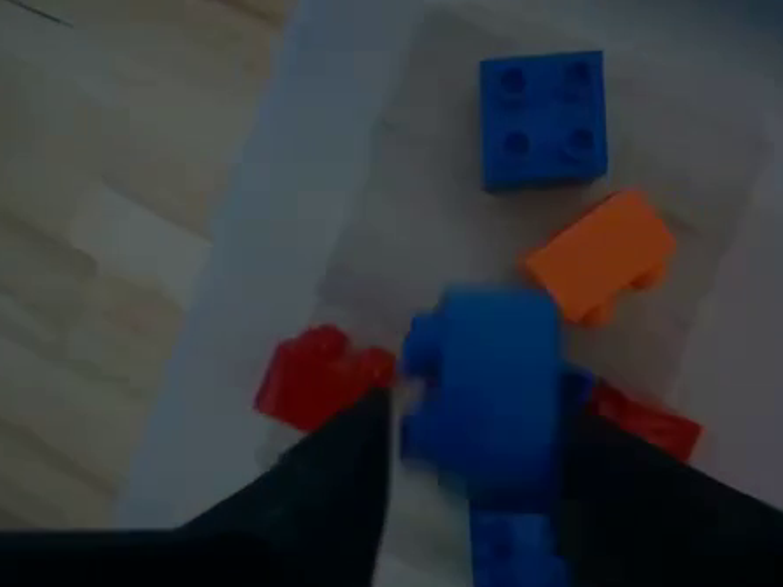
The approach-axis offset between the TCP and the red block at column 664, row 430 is 22 mm.
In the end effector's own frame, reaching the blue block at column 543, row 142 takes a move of 21 mm to the right, 46 mm up and 53 mm forward.
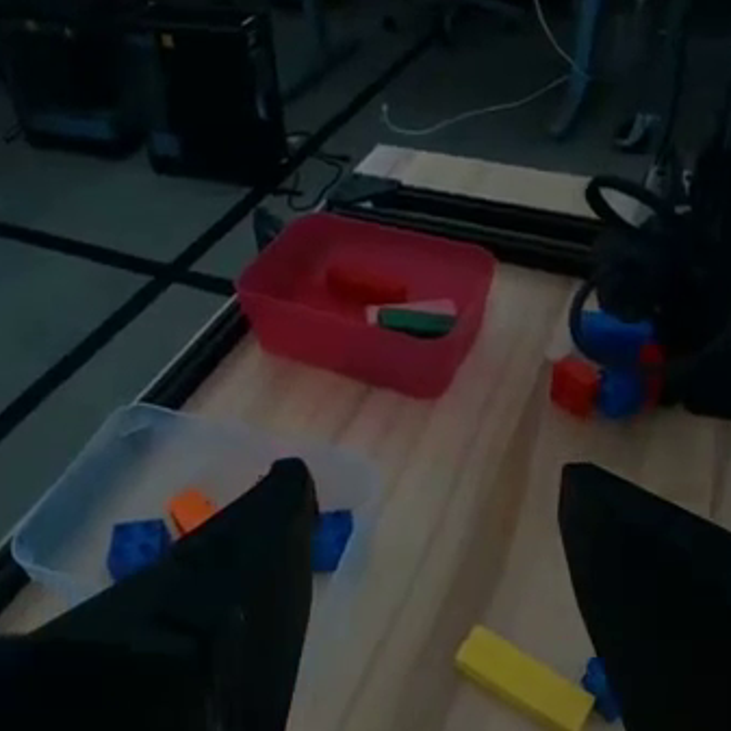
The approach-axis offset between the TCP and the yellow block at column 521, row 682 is 197 mm.
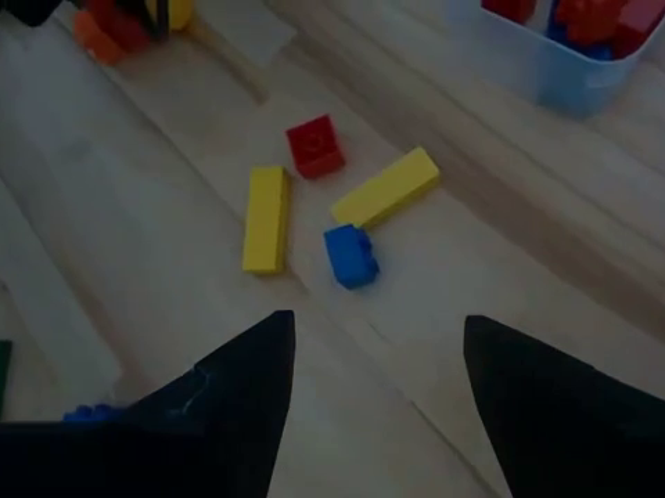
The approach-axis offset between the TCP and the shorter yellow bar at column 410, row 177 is 190 mm.
